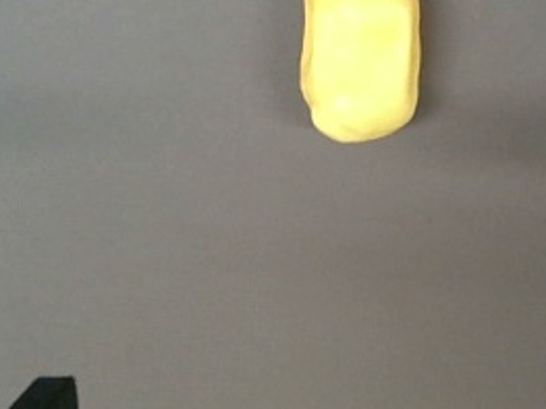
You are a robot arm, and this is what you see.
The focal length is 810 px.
The point at [84, 231] is less than 20 centimeters from camera, true?
no
What's the as-the-crow-flies distance from the point at [515, 208] to the point at [216, 111]?
16.3 centimeters
In terms of distance to the camera, which is greater: the point at [231, 277] or the point at [358, 92]?
the point at [231, 277]
Estimate depth: the point at [256, 385].
48.5 centimeters
